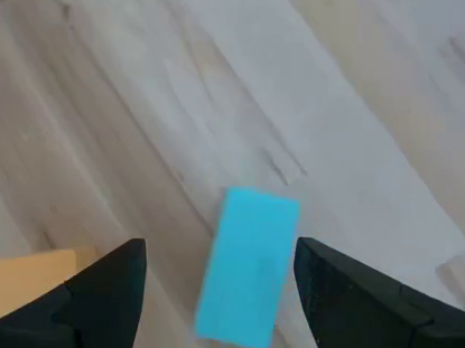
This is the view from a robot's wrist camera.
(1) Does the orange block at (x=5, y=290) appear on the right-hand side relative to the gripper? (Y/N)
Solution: N.
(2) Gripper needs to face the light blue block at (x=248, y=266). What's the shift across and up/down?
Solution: Right: 1.3 centimeters and down: 2.1 centimeters.
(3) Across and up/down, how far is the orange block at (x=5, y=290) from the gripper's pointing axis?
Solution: Left: 8.4 centimeters and down: 3.2 centimeters.
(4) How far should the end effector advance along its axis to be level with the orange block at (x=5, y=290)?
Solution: 2.7 centimeters.
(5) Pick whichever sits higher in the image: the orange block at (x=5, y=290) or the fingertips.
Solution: The fingertips.
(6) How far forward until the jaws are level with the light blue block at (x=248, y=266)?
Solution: 2.7 centimeters.
